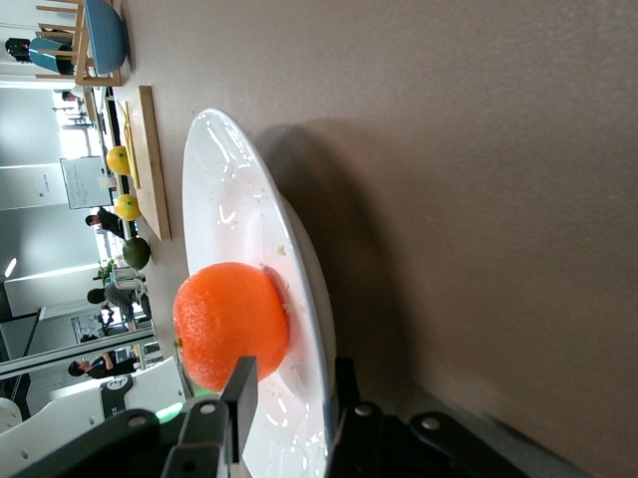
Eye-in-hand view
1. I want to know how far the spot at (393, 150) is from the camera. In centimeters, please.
13.4
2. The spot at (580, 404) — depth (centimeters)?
9.1
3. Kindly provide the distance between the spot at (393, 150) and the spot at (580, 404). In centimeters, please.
9.1
